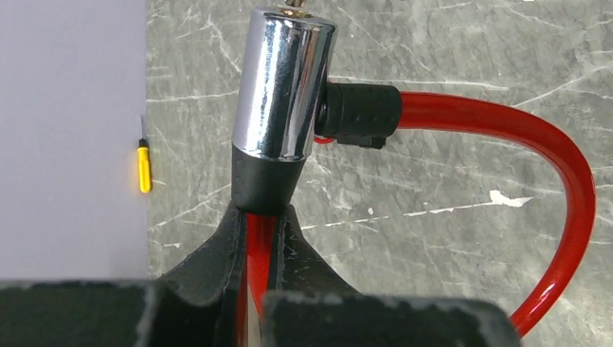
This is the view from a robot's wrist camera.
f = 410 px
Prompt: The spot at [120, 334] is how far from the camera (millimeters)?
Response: Around 31 mm

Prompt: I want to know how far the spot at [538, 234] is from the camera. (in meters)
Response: Around 0.343 m

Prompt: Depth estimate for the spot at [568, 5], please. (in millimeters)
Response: Around 342 mm

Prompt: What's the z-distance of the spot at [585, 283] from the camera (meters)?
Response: Around 0.322 m

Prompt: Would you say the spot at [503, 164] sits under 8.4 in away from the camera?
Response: Nope

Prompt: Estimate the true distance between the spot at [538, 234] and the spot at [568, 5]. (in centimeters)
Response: Around 19.0 cm

